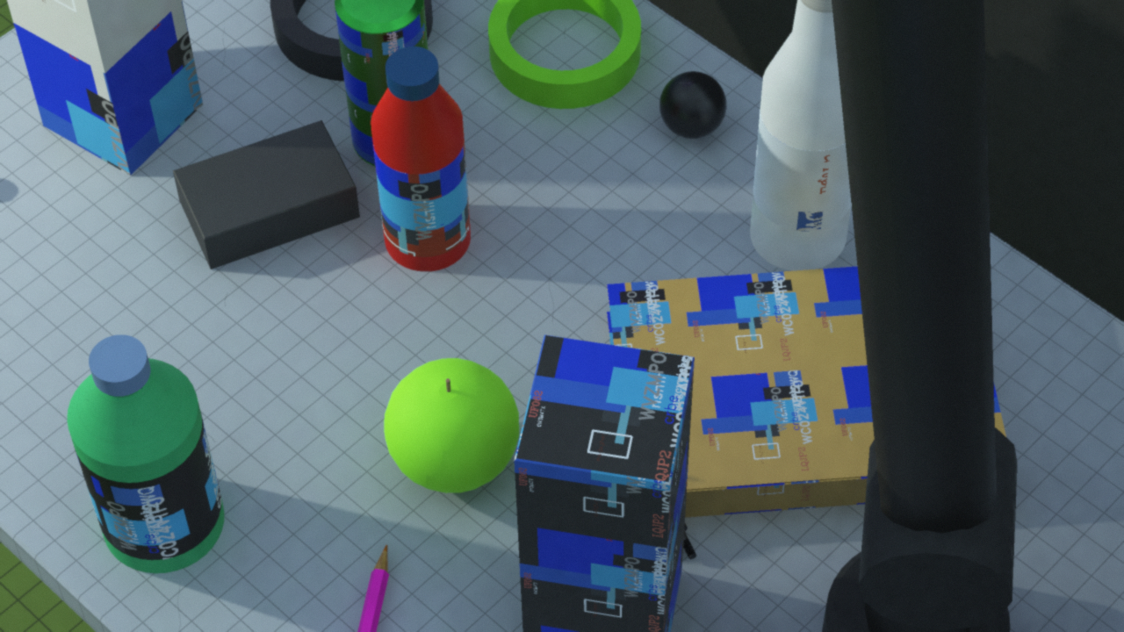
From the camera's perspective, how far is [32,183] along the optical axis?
4.955ft

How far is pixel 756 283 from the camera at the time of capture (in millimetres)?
1422

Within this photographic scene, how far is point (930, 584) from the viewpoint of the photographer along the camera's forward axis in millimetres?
1177

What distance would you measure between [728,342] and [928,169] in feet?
1.510

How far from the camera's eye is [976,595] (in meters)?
1.179

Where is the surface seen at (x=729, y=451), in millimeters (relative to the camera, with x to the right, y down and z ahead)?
(95, 77, 1353)

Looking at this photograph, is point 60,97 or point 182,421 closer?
point 182,421

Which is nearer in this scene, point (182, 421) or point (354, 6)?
point (182, 421)

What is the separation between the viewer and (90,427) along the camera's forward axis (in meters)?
1.251

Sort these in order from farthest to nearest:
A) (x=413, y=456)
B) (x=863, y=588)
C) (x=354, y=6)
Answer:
1. (x=354, y=6)
2. (x=413, y=456)
3. (x=863, y=588)

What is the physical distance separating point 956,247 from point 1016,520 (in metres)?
0.408

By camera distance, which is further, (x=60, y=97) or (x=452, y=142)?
(x=60, y=97)

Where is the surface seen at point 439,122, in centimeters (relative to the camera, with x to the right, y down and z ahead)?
(-7.0, -11.1, 137.2)

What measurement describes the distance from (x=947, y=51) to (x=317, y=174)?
0.648 m

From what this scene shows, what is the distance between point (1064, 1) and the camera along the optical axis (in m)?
1.618

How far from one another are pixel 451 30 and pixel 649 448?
1.721ft

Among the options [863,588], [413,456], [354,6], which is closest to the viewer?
[863,588]

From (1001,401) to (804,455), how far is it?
136 millimetres

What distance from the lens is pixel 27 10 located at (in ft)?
4.710

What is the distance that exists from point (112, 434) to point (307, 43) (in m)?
0.389

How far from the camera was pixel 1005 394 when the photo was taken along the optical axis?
4.619 ft

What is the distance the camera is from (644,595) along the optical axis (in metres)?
1.217

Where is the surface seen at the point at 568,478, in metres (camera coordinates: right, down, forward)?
(0.003, 0.078, 1.140)
